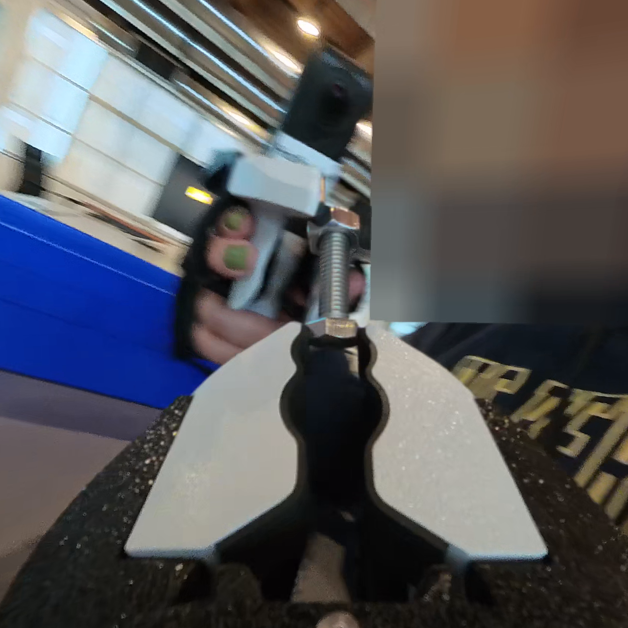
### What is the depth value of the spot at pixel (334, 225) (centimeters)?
From where the picture was taken, the spot at pixel (334, 225) is about 13.7 centimeters away.

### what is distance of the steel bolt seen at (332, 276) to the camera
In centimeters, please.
The distance between the lens and the steel bolt seen at (332, 276) is 13.0 centimeters.

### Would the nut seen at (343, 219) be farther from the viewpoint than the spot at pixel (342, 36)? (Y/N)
N.

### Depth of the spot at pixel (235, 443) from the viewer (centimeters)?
In this image, the depth of the spot at pixel (235, 443) is roughly 8.0 centimeters.

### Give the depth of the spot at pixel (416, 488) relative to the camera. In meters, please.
The spot at pixel (416, 488) is at a depth of 0.069 meters.

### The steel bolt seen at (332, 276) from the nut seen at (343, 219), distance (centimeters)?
Taking depth into account, the steel bolt seen at (332, 276) and the nut seen at (343, 219) are 2.1 centimeters apart.

